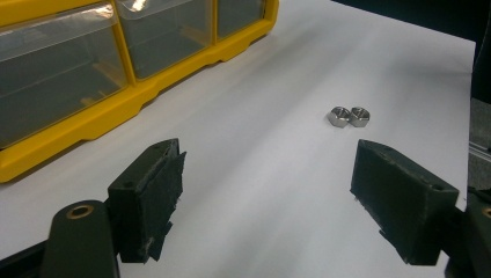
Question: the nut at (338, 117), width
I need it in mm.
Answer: 23 mm

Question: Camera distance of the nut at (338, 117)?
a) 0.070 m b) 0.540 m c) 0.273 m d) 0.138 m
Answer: c

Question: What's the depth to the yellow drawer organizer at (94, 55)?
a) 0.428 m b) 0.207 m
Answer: b

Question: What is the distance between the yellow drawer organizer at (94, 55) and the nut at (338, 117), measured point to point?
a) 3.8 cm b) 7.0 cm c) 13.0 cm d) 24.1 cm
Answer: d

